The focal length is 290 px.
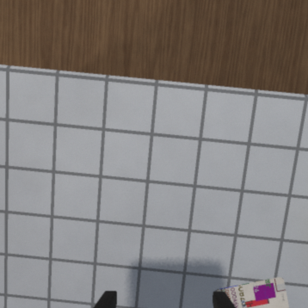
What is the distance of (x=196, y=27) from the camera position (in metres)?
1.010

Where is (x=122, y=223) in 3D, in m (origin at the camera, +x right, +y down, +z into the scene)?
(-0.024, 0.053, 0.218)

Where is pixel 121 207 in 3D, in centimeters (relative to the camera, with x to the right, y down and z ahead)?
(-2.4, 4.0, 21.6)

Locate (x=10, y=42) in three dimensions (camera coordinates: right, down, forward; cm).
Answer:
(-51.8, -40.4, 105.8)

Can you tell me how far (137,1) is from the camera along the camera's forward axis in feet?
3.312

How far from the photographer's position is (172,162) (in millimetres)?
208

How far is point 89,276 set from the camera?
0.744 feet

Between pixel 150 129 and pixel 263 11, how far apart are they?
3.267ft

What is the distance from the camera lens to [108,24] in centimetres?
102.7

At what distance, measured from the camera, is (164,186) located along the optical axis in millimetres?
212

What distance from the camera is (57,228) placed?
8.73 inches

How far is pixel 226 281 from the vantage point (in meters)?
0.221

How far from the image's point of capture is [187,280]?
22.2cm
